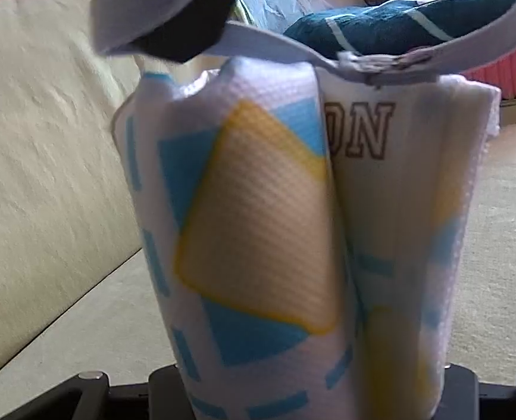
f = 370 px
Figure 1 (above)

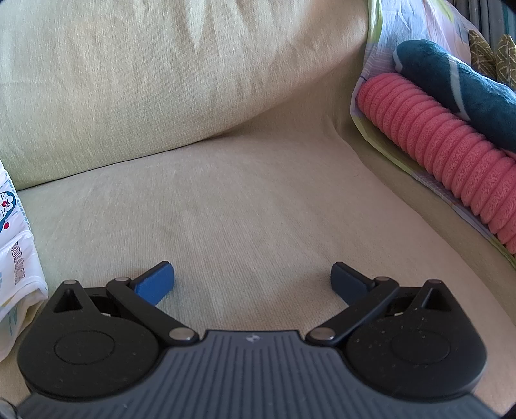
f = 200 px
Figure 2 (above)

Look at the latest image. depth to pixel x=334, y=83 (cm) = 30.0
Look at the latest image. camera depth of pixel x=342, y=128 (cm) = 35.9
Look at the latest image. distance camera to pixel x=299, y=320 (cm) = 10.5
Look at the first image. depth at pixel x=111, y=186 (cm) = 58.2
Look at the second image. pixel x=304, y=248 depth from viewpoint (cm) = 14.4
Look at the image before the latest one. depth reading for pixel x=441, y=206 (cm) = 6.1
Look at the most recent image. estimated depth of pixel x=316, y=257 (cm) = 13.9
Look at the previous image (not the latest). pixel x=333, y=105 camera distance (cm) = 7.0
